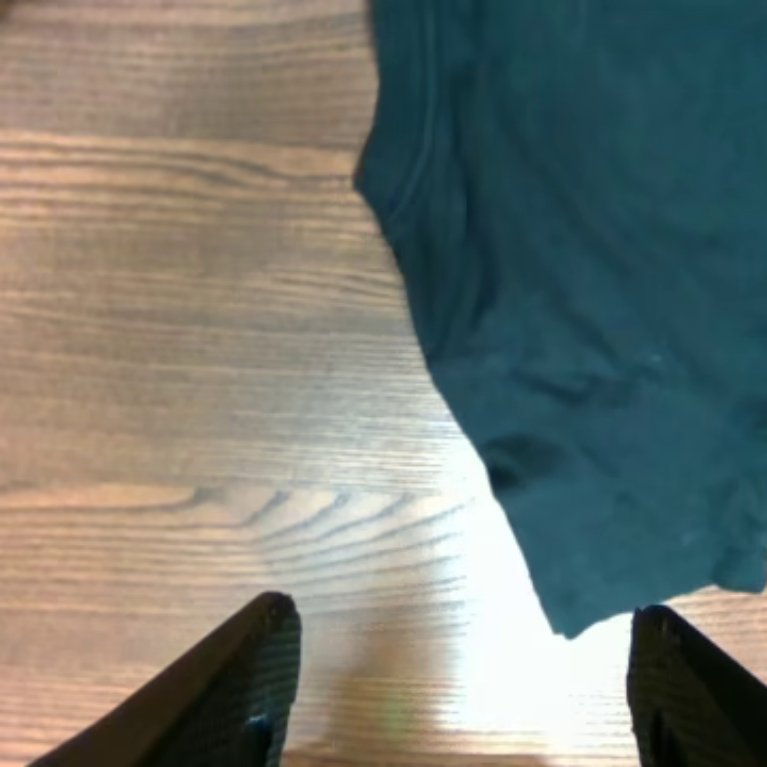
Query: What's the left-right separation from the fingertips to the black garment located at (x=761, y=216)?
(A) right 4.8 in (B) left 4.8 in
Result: A
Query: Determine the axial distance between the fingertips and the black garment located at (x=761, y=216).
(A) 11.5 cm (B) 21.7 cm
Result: B
